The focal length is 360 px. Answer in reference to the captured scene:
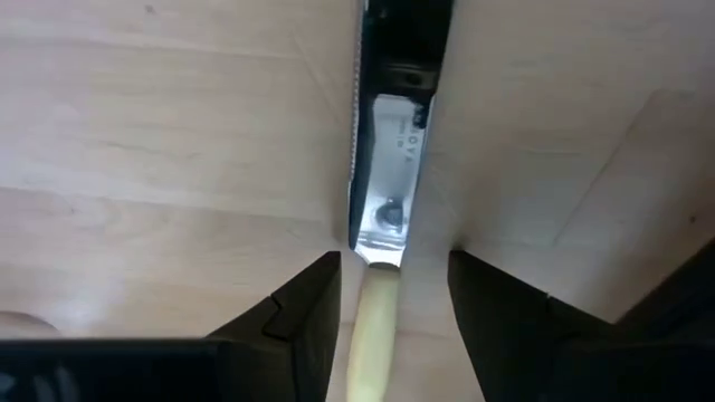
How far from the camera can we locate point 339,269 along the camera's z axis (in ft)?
0.31

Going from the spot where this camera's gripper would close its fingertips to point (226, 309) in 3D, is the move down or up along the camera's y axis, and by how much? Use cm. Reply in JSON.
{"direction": "down", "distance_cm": 2.5}

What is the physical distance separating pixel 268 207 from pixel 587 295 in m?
0.10

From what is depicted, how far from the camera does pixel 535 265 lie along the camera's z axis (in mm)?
103

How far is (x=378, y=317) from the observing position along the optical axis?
120 mm

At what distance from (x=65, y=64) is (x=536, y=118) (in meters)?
0.10

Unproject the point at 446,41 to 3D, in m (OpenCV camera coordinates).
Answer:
(0.015, -0.028, 0.063)

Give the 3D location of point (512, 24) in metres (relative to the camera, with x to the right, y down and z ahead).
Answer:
(0.025, -0.030, 0.059)

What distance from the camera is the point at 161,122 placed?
0.273 ft

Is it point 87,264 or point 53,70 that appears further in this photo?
point 87,264

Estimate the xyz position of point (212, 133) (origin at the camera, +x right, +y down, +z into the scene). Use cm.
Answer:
(-3.4, -1.6, 8.4)

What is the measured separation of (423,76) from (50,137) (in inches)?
3.70

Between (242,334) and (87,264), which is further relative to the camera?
(87,264)

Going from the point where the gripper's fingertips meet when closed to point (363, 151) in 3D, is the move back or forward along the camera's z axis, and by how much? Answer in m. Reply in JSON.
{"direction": "back", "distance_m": 0.028}

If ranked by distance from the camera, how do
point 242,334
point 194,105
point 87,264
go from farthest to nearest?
1. point 87,264
2. point 194,105
3. point 242,334

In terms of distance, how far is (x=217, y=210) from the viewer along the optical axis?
0.10 metres

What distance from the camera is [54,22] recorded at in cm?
6.9

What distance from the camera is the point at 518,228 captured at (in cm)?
9.3

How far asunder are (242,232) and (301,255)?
0.75 inches

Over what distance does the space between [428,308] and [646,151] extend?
0.08 m

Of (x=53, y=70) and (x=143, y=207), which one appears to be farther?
(x=143, y=207)

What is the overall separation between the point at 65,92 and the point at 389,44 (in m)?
0.07

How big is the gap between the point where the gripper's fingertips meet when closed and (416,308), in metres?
0.03

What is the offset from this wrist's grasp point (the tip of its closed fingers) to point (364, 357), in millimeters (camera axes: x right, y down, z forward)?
(-8, 40, 28)

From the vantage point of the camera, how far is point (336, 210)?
3.83 inches

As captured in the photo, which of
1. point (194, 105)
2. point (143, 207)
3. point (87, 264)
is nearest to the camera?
point (194, 105)

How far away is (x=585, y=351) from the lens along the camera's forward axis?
5.1cm
